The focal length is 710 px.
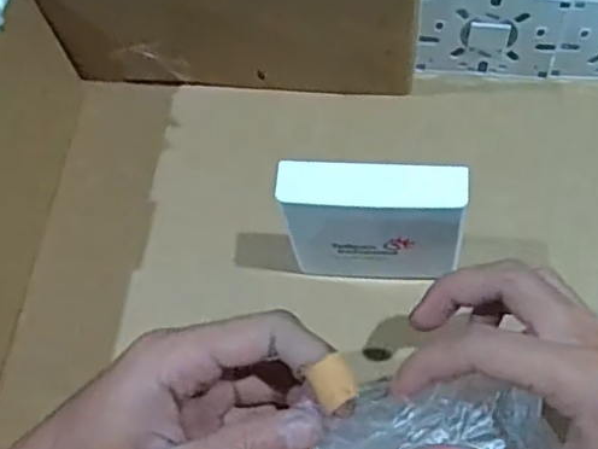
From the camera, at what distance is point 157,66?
17.73 inches

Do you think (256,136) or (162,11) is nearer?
(162,11)

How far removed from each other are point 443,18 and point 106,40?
0.635ft

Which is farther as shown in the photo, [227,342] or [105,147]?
[105,147]

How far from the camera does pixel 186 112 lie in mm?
453

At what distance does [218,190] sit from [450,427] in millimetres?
218

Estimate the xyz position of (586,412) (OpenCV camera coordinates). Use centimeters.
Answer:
(10.3, 6.7, 24.0)

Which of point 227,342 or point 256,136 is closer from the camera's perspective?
point 227,342

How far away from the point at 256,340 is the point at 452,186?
0.354 ft

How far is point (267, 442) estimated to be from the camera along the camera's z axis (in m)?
0.28

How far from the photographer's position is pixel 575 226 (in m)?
0.39

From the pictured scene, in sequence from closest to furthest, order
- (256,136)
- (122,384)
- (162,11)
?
1. (122,384)
2. (162,11)
3. (256,136)

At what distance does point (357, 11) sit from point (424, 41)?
62mm

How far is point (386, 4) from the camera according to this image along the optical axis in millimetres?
366

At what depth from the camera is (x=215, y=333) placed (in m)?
0.28

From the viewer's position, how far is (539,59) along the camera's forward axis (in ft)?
1.38

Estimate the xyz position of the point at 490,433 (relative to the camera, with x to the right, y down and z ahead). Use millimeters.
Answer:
(82, 89, 293)

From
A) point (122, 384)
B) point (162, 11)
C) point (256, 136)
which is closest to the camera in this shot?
point (122, 384)

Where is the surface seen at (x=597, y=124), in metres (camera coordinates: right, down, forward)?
(0.187, -0.063, 0.418)

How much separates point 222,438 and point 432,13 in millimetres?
258

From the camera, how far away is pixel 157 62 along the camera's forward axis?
44.6cm

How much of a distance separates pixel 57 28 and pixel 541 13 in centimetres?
27.1

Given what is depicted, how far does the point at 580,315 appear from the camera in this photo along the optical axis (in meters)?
0.27
